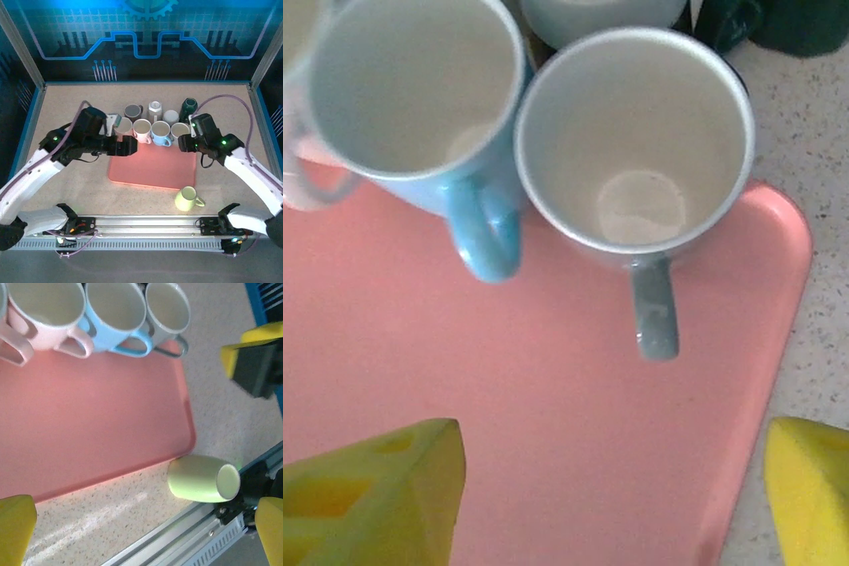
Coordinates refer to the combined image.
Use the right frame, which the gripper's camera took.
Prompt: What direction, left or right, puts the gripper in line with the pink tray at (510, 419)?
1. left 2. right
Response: 1.

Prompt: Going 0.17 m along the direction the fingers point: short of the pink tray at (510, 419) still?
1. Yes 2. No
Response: 2.

